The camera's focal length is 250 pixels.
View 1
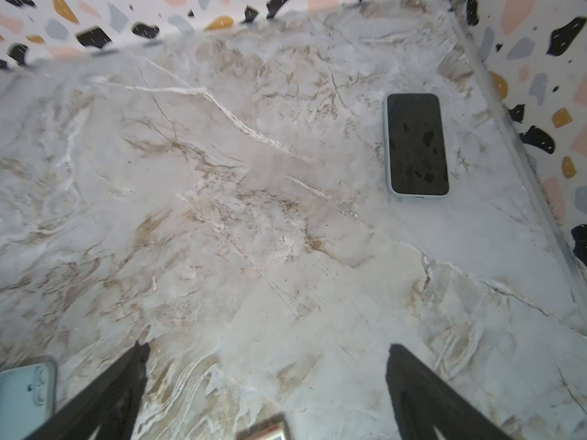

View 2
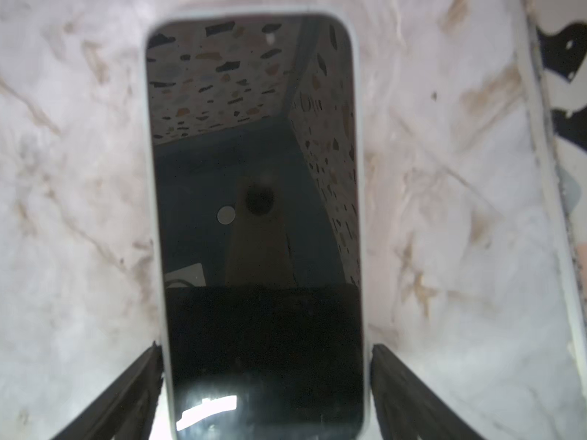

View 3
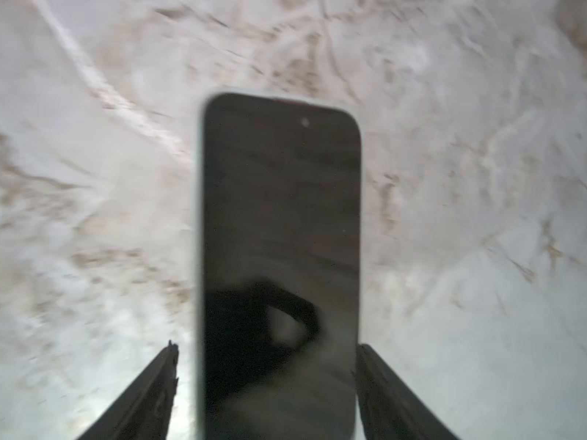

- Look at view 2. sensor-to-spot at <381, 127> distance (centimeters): 10
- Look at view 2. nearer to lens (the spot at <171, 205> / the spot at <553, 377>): spot at <171, 205>
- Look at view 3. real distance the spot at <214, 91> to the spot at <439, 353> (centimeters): 21
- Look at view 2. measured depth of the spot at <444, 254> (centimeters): 11
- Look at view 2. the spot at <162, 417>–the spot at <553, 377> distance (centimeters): 17
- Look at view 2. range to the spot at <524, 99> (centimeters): 11
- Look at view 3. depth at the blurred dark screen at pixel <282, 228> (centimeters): 16
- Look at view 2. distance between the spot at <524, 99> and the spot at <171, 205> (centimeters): 15
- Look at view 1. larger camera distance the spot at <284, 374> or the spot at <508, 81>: spot at <508, 81>
